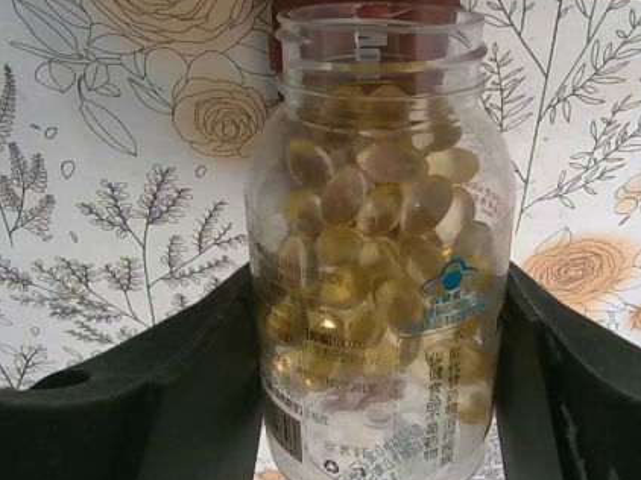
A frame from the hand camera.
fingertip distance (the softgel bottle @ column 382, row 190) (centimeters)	5.5
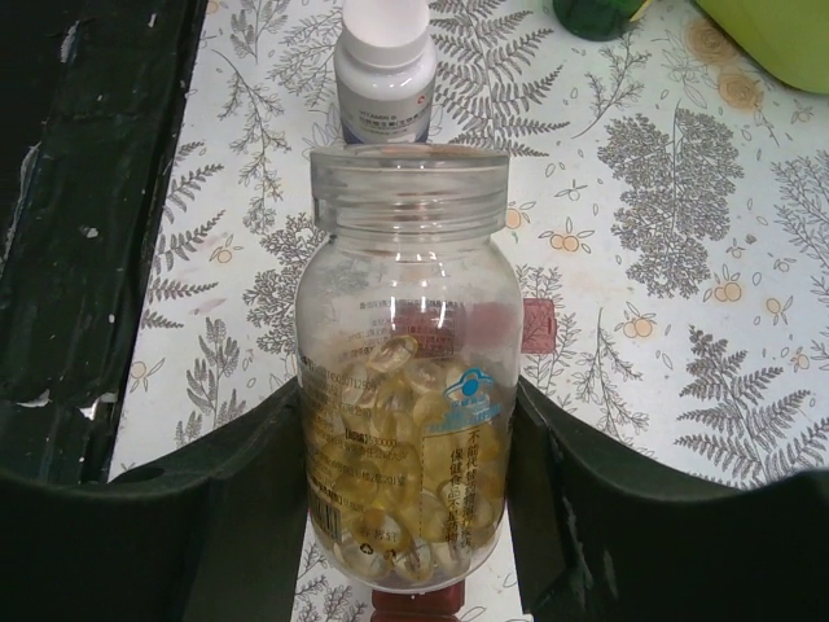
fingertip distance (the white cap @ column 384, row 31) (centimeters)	15.7
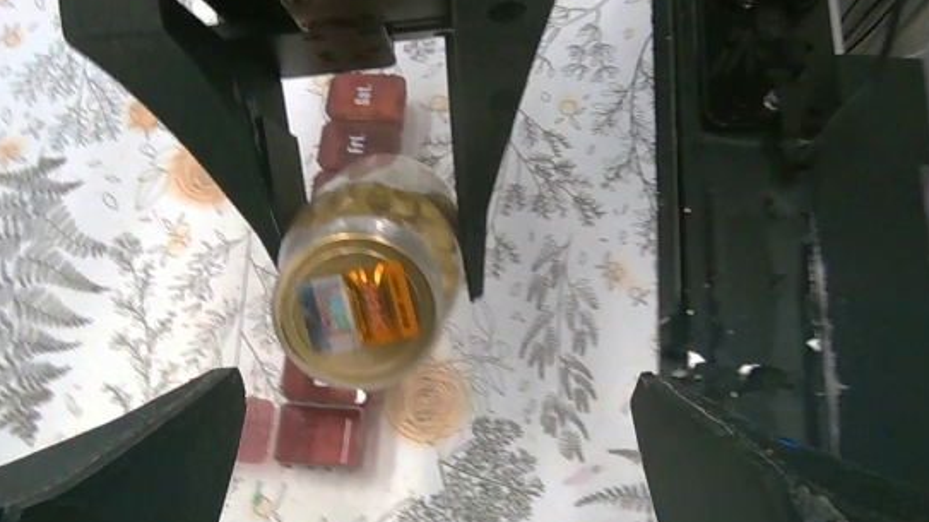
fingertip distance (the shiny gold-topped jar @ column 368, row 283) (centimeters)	2.8
